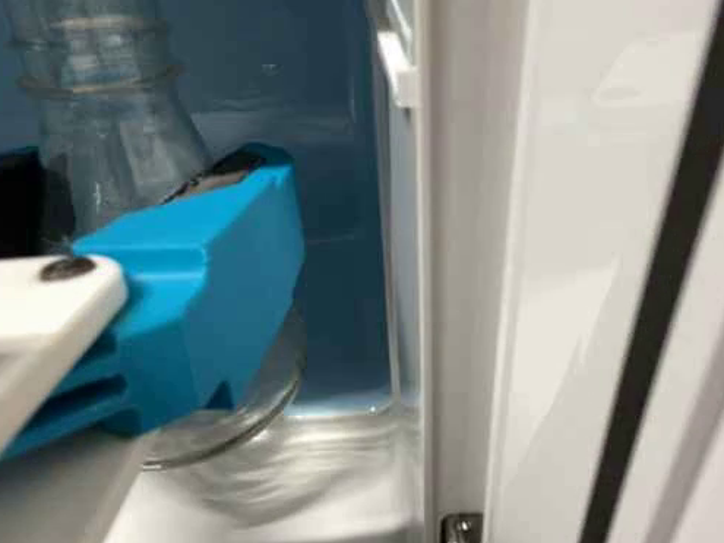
Under 50 centimetres from the camera, the point at (136, 539)?
[A] Yes [B] No
=> A
Is the point at (604, 293) or the point at (438, 275) the nearer one?
[A] the point at (604, 293) [B] the point at (438, 275)
=> A
I want the one farther from the camera, the point at (424, 5) or the point at (479, 294).
[A] the point at (479, 294) [B] the point at (424, 5)
=> A
From where this photo was taken, how far away is the point at (430, 253)?
[A] 25 centimetres [B] 12 centimetres
=> B
Please determine how far apart the point at (604, 293) and the point at (424, 5) are.
[A] 5 centimetres [B] 9 centimetres [C] 16 centimetres
=> A
The point at (479, 294) and the point at (136, 539): distance?
[A] 25 centimetres [B] 10 centimetres [C] 16 centimetres
=> C
How far away from the viewer does the point at (506, 347) sit?
[A] 12 centimetres [B] 23 centimetres [C] 3 centimetres [D] 6 centimetres
=> A
